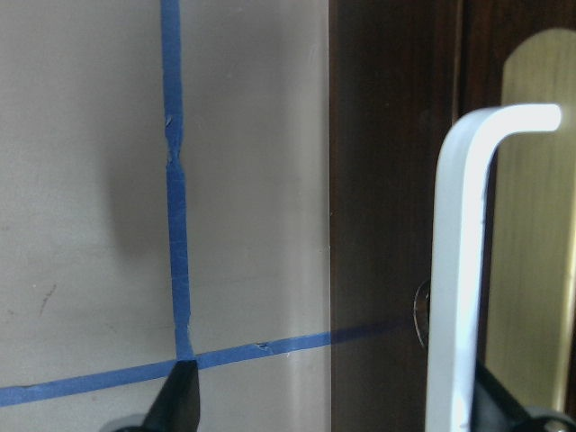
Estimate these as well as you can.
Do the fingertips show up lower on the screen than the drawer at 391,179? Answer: yes
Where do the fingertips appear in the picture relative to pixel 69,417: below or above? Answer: above
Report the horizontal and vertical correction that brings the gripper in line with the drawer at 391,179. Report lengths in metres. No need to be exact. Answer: right 0.04 m, up 0.07 m
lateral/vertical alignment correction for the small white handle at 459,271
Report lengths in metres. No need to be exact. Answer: right 0.04 m, up 0.04 m
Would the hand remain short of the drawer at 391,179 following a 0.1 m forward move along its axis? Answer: no
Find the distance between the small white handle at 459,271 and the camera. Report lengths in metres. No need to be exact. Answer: about 0.13 m
